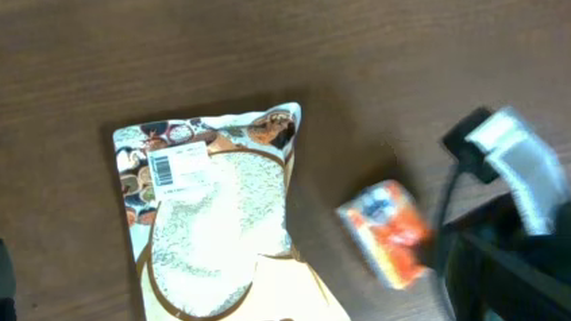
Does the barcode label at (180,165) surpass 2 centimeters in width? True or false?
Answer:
True.
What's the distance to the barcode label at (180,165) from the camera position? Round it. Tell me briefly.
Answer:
Looks like 36 centimeters.
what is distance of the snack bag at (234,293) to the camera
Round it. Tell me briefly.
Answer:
34 centimeters from the camera.
